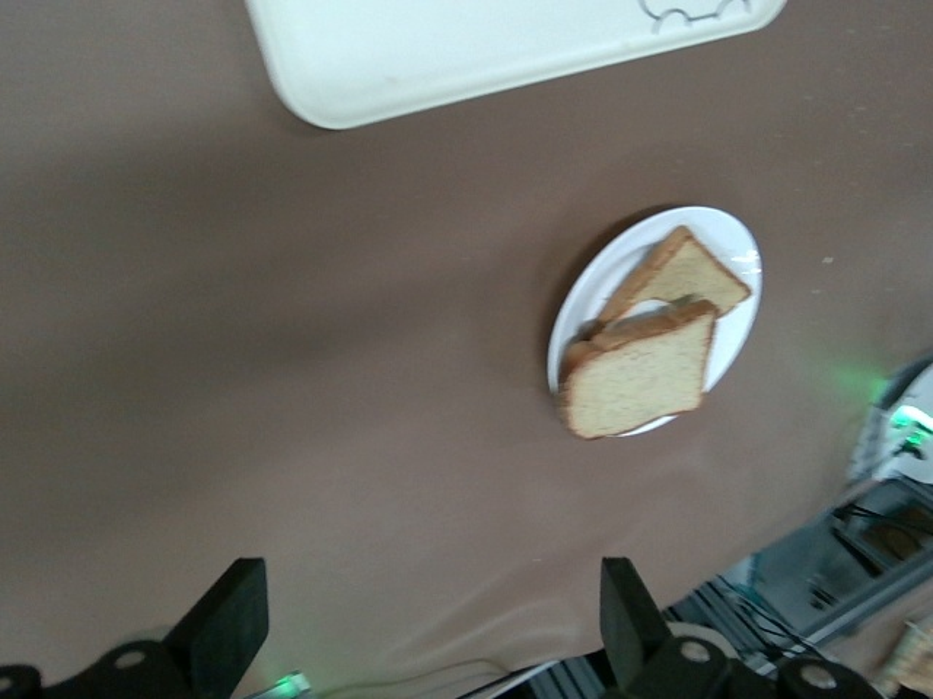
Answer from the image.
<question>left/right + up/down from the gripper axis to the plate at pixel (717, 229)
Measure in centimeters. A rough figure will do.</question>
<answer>Right by 22cm / up by 14cm</answer>
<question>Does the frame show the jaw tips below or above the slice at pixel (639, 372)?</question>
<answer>Below</answer>
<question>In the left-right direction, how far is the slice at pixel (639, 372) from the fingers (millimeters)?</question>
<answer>Right by 150mm</answer>
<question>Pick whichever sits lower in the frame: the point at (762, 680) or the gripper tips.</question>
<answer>The point at (762, 680)</answer>
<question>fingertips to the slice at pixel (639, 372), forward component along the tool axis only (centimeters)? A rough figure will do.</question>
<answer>About 31cm</answer>
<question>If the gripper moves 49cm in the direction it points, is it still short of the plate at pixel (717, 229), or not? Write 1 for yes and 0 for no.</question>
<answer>0</answer>
